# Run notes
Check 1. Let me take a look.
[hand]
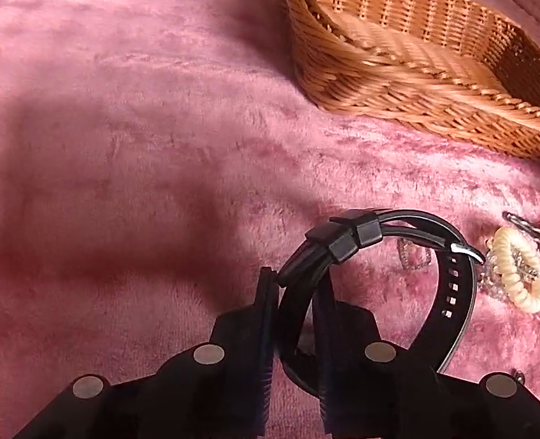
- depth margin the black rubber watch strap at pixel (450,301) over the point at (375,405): 0.067 meters
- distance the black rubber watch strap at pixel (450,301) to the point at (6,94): 0.228 meters
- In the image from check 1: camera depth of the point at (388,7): 0.307 meters
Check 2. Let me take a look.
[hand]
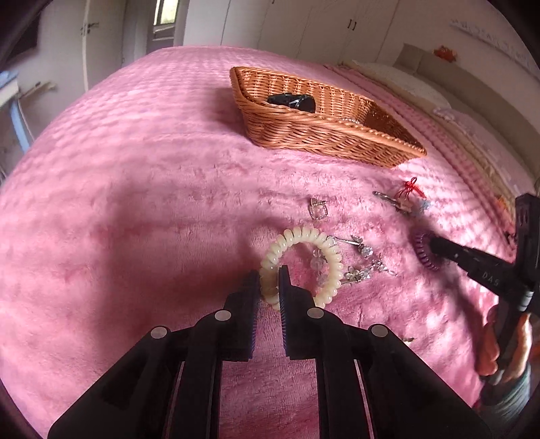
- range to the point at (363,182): 0.230 meters
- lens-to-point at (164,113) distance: 0.232 meters
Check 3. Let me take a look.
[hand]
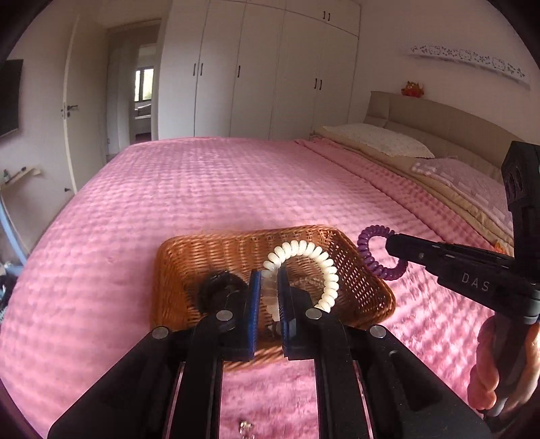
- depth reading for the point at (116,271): 0.267 meters
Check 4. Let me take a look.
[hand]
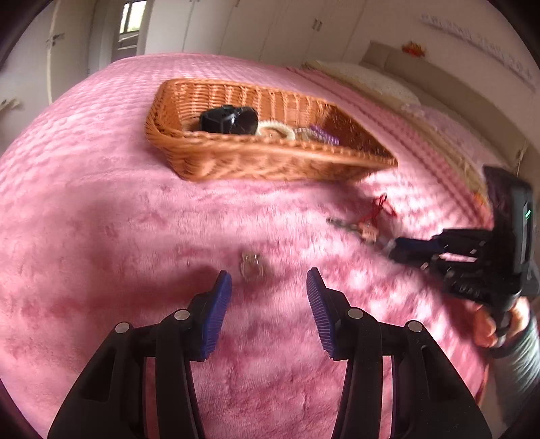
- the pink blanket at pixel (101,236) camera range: 0.116 meters
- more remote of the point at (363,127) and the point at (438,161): The point at (438,161)
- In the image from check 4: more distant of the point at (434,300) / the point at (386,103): The point at (386,103)
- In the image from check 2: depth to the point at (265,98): 0.302 meters
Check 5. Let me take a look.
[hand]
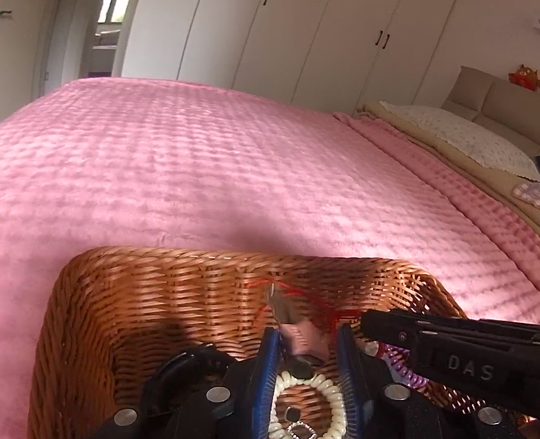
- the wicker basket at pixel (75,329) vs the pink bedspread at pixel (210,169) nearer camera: The wicker basket
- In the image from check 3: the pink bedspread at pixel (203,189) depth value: 0.549 meters
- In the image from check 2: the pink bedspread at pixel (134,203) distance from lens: 0.139 meters
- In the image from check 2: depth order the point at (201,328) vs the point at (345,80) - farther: The point at (345,80)
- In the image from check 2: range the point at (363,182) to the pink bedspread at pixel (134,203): 0.240 meters
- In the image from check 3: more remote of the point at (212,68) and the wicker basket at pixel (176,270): The point at (212,68)
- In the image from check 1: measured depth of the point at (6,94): 0.163 meters
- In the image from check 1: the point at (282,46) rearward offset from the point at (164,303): 0.114 meters
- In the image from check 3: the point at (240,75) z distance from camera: 1.590 meters
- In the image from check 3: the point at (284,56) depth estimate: 1.583 meters
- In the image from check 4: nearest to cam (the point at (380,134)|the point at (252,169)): The point at (252,169)
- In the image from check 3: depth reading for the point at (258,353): 0.160 meters
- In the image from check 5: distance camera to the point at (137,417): 0.063 meters
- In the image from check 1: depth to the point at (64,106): 0.170 meters
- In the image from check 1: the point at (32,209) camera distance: 0.138 meters
